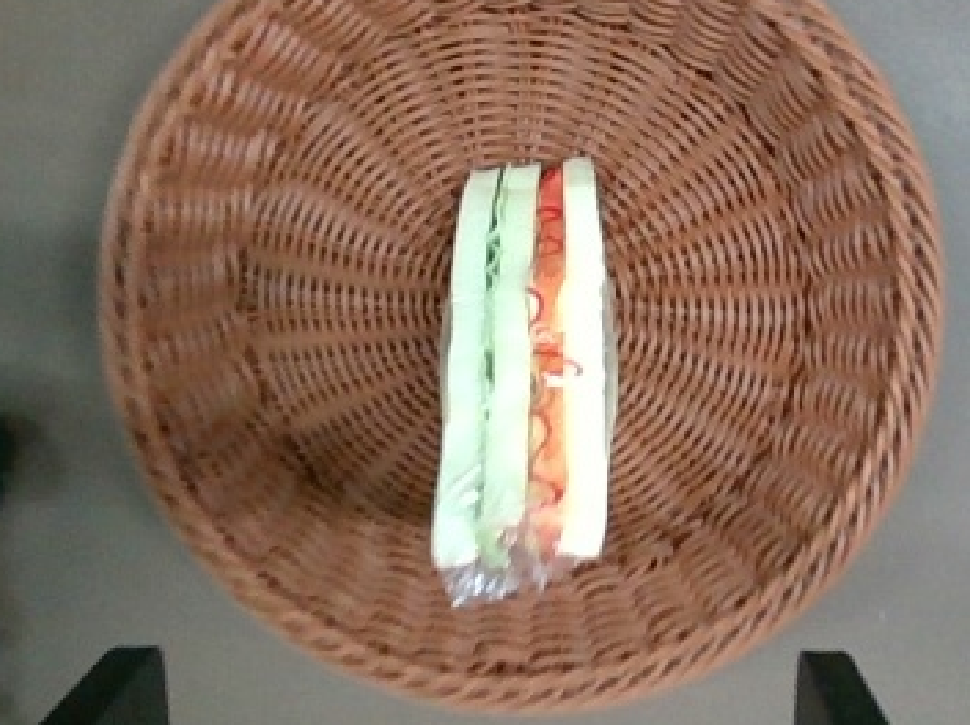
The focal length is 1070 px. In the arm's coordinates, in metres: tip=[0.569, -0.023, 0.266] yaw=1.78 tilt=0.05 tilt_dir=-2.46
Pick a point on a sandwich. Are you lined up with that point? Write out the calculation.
Sandwich: at (528, 372)
Spot straight below the gripper: (539, 437)
Offset right in the picture ≈ -0.003 m
Offset up in the picture ≈ 0.018 m
Picture right, in the arm's axes = (cos(yaw), sin(yaw)) = (cos(1.78), sin(1.78)) = (-0.208, 0.978)
Picture up, in the arm's axes = (-sin(yaw), cos(yaw)) = (-0.978, -0.208)
Move = offset right × picture right + offset up × picture up = -0.003 × (-0.208, 0.978) + 0.018 × (-0.978, -0.208) = (-0.017, -0.007) m
Target = tip + move = (0.569, -0.023) + (-0.017, -0.007) = (0.552, -0.030) m
Length of the move = √((-0.017)² + (-0.007)²) = 0.018 m
Lined up (within 0.02 m)? 0.018 < 0.02, so yes
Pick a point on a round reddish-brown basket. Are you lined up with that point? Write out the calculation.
Round reddish-brown basket: at (754, 281)
Spot straight below the gripper: (539, 437)
Offset right in the picture ≈ 0.078 m
Offset up in the picture ≈ 0.039 m
Picture right, in the arm's axes = (cos(yaw), sin(yaw)) = (cos(1.78), sin(1.78)) = (-0.208, 0.978)
Picture up, in the arm's axes = (-sin(yaw), cos(yaw)) = (-0.978, -0.208)
Move = offset right × picture right + offset up × picture up = 0.078 × (-0.208, 0.978) + 0.039 × (-0.978, -0.208) = (-0.054, 0.068) m
Target = tip + move = (0.569, -0.023) + (-0.054, 0.068) = (0.515, 0.045) m
Length of the move = √((-0.054)² + 0.068²) = 0.087 m
Lined up (within 0.02 m)? 0.087 ≥ 0.02, so no
